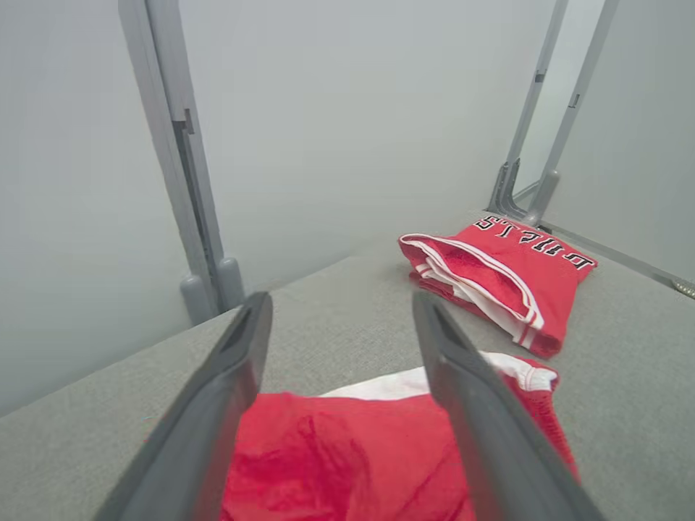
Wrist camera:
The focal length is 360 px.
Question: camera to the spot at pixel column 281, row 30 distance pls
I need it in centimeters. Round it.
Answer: About 51 centimeters.

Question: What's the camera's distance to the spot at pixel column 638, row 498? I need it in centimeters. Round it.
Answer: 24 centimeters from the camera.

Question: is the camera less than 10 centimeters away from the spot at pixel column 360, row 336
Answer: No.

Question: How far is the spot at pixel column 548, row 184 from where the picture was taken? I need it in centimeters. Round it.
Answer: About 97 centimeters.

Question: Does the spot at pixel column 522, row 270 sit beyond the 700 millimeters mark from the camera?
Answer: No.

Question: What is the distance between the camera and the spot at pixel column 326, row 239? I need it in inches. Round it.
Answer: About 31 inches from the camera.

